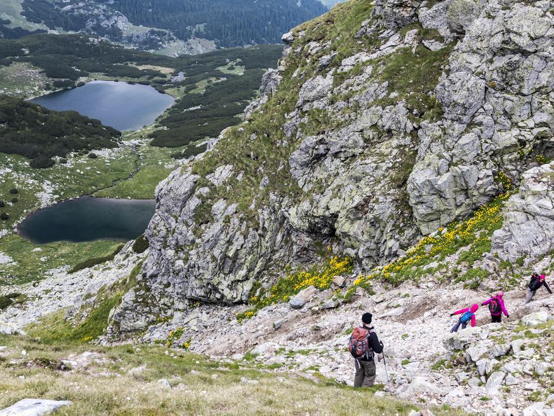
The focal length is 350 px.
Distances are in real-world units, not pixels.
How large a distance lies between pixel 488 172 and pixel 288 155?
60.7 feet

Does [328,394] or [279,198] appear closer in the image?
[328,394]

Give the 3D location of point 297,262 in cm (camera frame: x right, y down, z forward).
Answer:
(188, 505, 3237)

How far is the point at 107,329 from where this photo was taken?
36674 mm

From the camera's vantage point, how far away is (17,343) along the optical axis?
1600 centimetres

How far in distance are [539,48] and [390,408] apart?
2838cm

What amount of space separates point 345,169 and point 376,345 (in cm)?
2055

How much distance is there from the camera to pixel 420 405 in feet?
38.4

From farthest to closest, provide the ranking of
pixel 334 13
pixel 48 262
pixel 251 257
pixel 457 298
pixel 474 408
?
pixel 48 262 > pixel 334 13 > pixel 251 257 > pixel 457 298 > pixel 474 408

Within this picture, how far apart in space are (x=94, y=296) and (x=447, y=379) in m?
43.2

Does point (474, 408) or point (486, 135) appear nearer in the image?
point (474, 408)

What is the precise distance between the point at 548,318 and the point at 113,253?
227 ft

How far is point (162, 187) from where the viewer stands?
4213cm

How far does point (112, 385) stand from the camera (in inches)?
473

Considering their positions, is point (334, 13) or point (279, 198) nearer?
point (279, 198)

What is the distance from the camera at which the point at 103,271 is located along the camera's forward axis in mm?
59227

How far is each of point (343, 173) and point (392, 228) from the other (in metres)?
7.00

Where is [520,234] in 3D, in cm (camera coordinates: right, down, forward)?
(1411, 151, 2000)

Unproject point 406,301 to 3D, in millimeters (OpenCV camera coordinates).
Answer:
(7656, 5534, 20450)

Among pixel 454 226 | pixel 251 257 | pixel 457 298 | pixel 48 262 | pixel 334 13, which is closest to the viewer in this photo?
pixel 457 298

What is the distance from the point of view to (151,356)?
1794 cm

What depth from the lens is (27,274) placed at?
68534mm

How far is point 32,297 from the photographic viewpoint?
5624 cm
